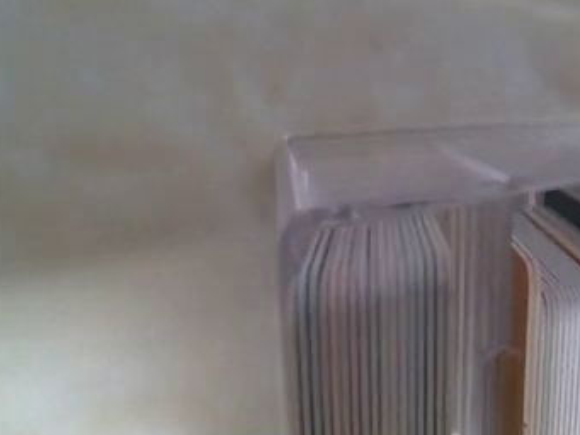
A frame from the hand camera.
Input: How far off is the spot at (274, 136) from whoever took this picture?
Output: 13.4 centimetres
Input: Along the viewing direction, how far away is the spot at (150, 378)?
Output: 13.4 centimetres
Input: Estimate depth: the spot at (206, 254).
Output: 13.3 centimetres
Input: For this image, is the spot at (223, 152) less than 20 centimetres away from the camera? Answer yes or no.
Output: Yes
